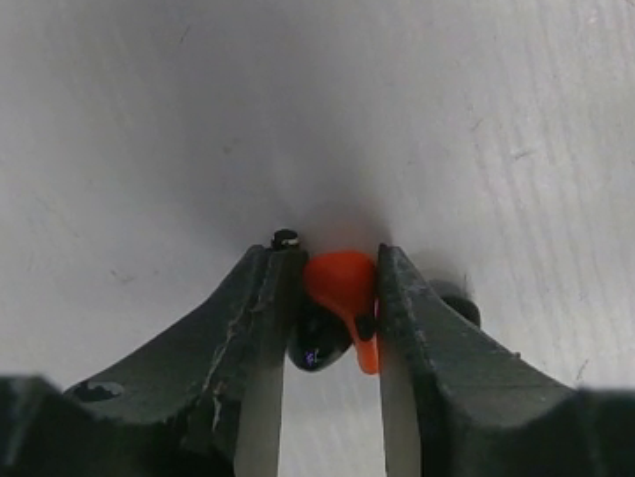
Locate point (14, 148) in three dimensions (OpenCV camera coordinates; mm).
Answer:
(-64, -19, 145)

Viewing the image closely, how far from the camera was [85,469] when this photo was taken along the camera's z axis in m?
0.044

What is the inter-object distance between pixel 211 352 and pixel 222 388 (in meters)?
0.012

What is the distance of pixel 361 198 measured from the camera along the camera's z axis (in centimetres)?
14.4

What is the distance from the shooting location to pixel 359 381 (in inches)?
6.63

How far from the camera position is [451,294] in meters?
0.153

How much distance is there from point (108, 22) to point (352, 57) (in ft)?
0.156

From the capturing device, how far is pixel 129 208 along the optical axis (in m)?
0.150

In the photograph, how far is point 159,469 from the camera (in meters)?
0.051

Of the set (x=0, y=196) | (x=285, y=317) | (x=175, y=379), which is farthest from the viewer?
(x=0, y=196)

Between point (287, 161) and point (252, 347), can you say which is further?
point (287, 161)

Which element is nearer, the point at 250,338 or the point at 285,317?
the point at 250,338

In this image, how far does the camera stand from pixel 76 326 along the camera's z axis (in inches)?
6.58

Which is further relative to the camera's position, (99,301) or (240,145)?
(99,301)

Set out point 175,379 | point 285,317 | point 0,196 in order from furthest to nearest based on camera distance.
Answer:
point 0,196, point 285,317, point 175,379

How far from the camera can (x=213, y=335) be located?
0.095 metres

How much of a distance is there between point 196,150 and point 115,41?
2.7 cm

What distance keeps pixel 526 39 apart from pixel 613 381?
0.279 feet

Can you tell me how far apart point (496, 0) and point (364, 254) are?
59mm

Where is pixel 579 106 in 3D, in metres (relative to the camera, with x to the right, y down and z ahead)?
(0.051, -0.026, 0.131)

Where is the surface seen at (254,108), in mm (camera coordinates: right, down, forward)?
(-13, -26, 136)

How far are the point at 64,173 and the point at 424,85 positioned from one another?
0.256 feet

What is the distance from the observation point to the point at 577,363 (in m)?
0.161
